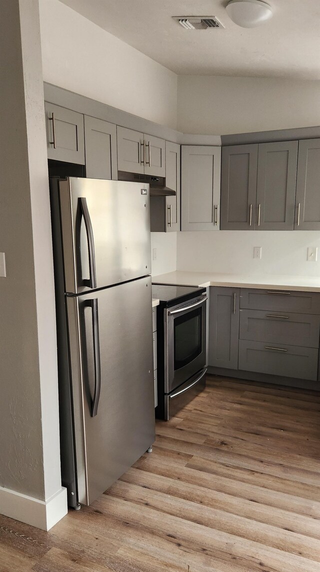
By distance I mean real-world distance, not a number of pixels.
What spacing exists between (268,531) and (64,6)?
3282 millimetres

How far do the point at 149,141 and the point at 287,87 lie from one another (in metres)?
1.58

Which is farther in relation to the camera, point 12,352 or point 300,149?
point 300,149

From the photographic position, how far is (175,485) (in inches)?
96.7

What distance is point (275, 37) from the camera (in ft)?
9.86

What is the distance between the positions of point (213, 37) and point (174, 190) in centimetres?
119

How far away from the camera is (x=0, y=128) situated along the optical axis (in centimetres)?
194

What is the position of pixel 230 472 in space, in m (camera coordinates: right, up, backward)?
(0.42, -1.12, -2.58)

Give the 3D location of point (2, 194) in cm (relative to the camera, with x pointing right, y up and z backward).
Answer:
(-73, 42, -200)

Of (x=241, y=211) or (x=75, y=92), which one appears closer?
(x=75, y=92)

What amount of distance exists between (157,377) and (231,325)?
1.06 metres

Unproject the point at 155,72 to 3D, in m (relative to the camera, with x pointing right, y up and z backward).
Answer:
(-0.04, 1.97, -3.97)

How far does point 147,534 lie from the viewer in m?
2.07

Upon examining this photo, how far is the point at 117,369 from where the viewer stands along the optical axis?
7.79 ft

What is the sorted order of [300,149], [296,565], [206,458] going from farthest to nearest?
1. [300,149]
2. [206,458]
3. [296,565]

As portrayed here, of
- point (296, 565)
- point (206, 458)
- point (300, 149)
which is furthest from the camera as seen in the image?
point (300, 149)

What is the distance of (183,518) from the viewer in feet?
7.17

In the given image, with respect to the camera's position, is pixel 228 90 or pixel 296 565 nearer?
pixel 296 565

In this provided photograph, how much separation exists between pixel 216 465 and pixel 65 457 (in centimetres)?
97

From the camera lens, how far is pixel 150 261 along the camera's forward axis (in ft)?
8.61

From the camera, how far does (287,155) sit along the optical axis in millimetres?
3797

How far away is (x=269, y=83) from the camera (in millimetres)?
4062

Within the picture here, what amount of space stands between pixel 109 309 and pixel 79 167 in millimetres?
978
